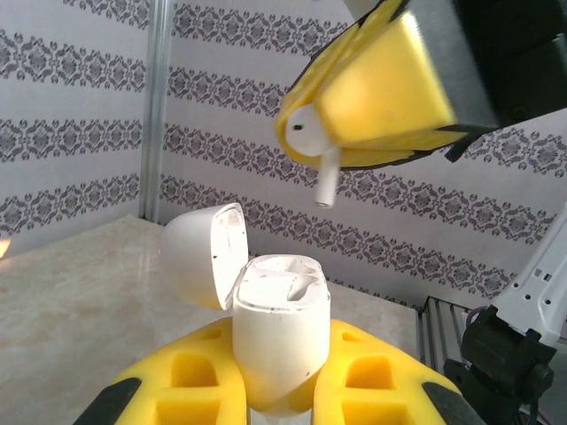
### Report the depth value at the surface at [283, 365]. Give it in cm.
6.6 cm

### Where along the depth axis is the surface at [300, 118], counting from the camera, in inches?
4.1 in

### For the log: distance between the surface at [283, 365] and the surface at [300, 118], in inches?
2.7 in

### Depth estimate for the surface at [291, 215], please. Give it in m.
0.816 m

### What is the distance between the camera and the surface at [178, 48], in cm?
80.8 cm

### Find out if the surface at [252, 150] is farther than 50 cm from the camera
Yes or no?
yes

